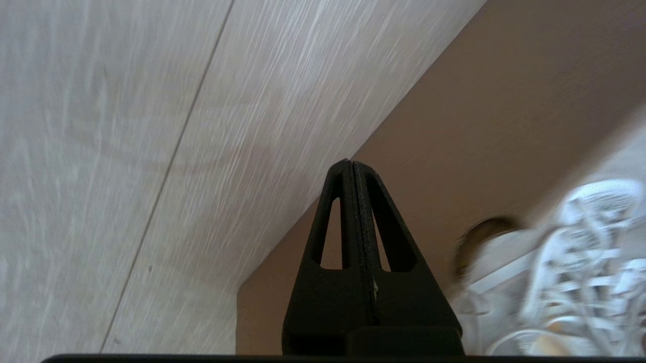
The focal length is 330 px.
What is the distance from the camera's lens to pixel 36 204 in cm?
18.4

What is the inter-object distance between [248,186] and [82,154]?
0.297 ft

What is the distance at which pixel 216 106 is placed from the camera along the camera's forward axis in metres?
0.18

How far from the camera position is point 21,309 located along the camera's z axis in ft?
0.70

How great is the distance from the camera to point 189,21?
0.16 metres

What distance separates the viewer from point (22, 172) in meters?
0.17

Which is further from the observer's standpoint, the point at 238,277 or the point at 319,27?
the point at 238,277

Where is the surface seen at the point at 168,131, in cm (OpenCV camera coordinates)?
(-8.5, -2.9, 18.0)

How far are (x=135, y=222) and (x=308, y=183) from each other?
4.32 inches

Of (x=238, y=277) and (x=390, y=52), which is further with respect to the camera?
(x=238, y=277)

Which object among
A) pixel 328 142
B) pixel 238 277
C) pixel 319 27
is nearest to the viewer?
pixel 319 27

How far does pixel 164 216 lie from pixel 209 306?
83 millimetres

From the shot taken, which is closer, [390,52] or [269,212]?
[390,52]

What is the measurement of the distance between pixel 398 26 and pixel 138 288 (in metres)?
0.23

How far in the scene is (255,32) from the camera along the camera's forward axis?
16.5 cm

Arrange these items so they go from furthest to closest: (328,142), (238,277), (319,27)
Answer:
(238,277) → (328,142) → (319,27)

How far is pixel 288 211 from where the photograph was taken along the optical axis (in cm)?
22.0

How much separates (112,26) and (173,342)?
0.22 meters

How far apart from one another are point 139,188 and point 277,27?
121mm

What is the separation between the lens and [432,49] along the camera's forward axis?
18.7 cm

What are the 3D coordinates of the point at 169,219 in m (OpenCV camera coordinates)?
(-0.096, 0.021, 0.204)

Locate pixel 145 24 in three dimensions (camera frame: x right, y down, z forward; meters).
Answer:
(-0.085, -0.076, 0.155)

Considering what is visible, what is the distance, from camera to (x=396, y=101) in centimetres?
19.8
